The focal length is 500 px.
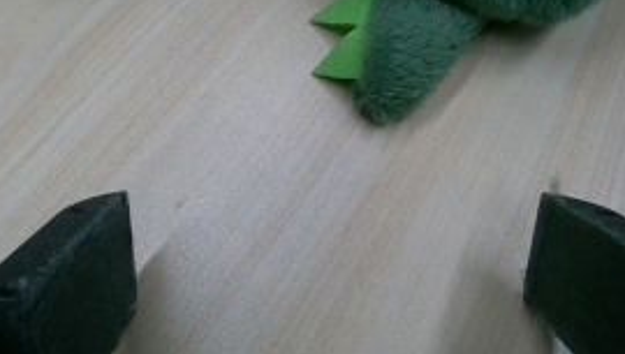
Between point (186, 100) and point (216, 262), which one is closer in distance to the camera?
point (216, 262)

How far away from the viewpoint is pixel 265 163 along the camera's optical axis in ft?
0.385

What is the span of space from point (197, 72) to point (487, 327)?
91 millimetres

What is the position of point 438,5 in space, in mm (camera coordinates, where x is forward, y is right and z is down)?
(124, 30, -41)

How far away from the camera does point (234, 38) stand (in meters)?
0.136

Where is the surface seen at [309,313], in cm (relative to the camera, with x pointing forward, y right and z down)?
(10.1, -0.1, 2.8)

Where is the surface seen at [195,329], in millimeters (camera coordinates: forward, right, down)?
(98, -23, 30)

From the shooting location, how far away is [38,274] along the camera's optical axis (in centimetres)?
6.0

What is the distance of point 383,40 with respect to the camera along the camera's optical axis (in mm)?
123

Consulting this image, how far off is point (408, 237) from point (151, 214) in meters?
0.057

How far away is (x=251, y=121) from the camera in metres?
0.123

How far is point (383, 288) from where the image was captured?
4.10 inches

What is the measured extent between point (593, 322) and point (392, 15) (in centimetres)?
8.1

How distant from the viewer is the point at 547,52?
5.44 inches

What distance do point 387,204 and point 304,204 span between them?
1.9 cm

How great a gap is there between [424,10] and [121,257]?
0.294 ft

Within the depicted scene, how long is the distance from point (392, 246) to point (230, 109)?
5.1 centimetres

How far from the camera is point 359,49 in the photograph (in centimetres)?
12.8

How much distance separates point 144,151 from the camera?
0.385 ft

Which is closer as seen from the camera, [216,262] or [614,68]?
[216,262]

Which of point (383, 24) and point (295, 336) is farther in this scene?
point (383, 24)
